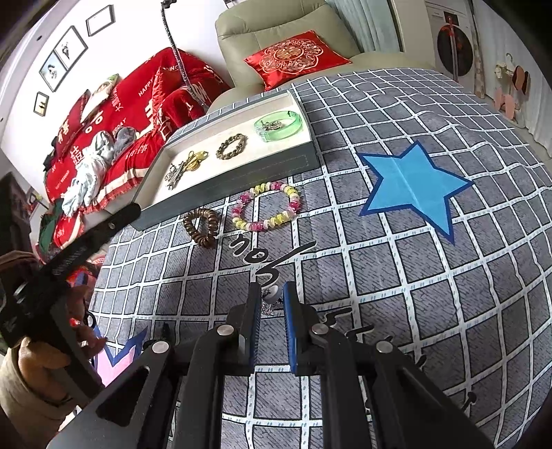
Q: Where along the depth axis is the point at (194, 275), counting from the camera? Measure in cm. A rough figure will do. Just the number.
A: 20
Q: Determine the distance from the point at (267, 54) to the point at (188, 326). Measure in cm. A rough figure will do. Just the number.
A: 113
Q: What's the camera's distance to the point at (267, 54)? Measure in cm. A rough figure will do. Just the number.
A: 75
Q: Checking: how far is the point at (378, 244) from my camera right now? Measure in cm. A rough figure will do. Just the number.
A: 15
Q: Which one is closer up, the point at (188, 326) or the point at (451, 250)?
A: point at (451, 250)
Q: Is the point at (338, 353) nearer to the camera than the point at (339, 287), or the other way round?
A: point at (338, 353)
